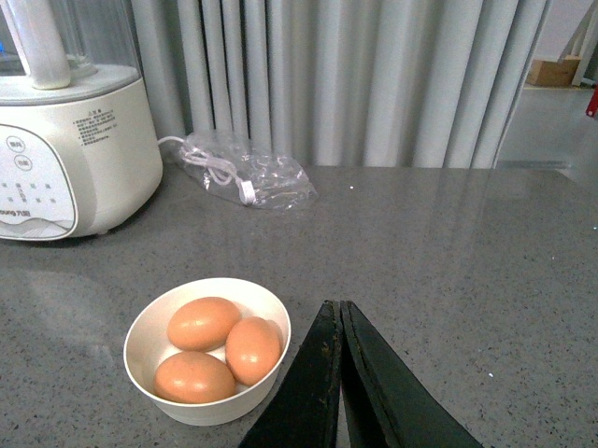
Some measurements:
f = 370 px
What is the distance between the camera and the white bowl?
28.7 cm
